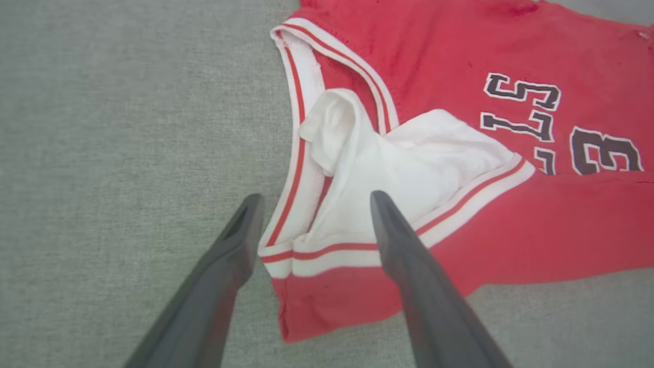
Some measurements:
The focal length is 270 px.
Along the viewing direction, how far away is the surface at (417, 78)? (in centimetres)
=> That's 19.2 cm.
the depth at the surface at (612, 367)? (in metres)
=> Its depth is about 0.176 m.
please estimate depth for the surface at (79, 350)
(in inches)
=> About 4.9 in from the camera.
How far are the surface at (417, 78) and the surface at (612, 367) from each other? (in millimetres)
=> Roughly 252 mm.
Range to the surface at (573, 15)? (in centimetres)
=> It's roughly 26.1 cm from the lens.
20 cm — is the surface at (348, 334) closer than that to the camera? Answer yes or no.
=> Yes
